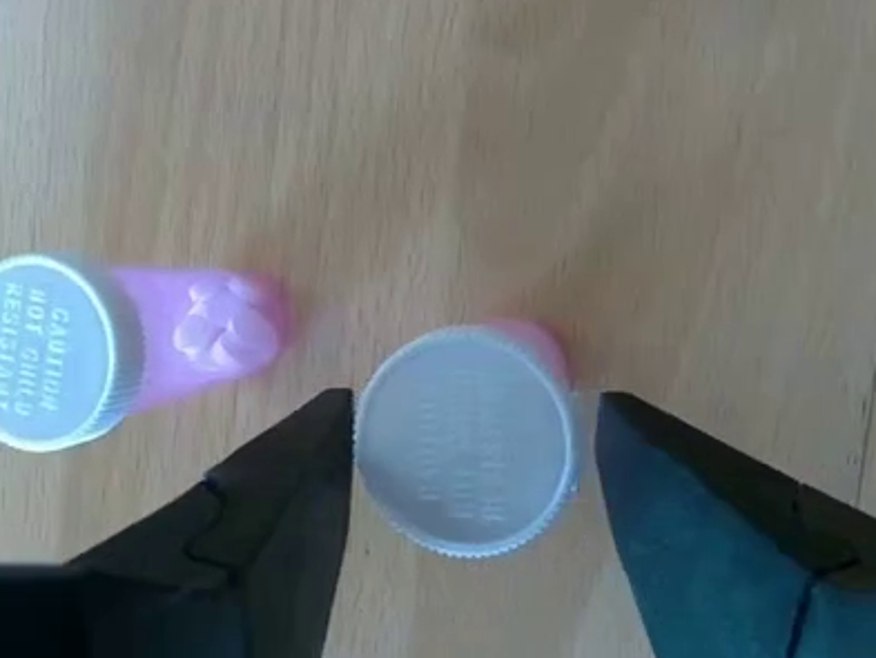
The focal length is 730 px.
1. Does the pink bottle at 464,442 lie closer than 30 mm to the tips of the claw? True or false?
true
